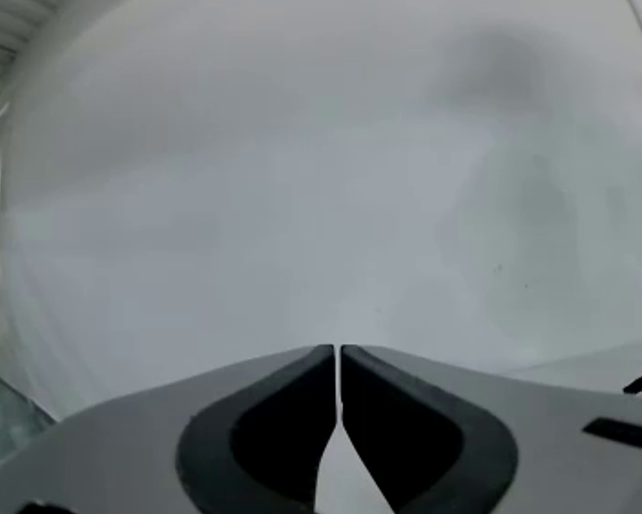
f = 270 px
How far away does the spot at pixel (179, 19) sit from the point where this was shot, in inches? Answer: 24.3 in
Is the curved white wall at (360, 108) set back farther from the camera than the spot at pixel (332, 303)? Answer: no
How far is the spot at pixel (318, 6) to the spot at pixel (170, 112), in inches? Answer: 19.3 in
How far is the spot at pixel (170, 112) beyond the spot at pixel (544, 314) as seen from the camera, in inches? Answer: 8.4 in
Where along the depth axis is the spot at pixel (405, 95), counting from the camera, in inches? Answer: 18.5 in
